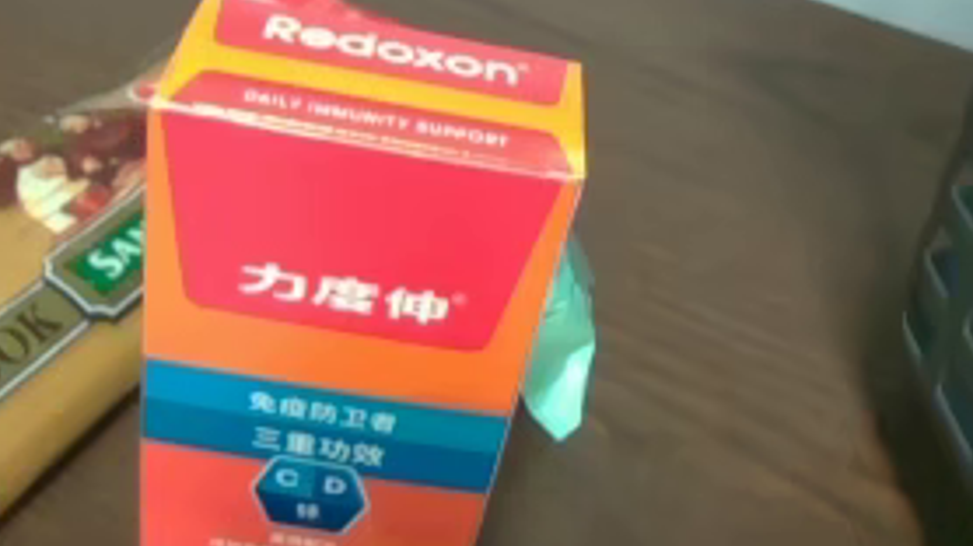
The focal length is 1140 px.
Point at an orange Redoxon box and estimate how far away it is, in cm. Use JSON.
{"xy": [365, 152], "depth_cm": 17.6}
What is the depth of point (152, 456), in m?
0.218
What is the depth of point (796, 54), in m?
0.556
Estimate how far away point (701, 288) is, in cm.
39.6
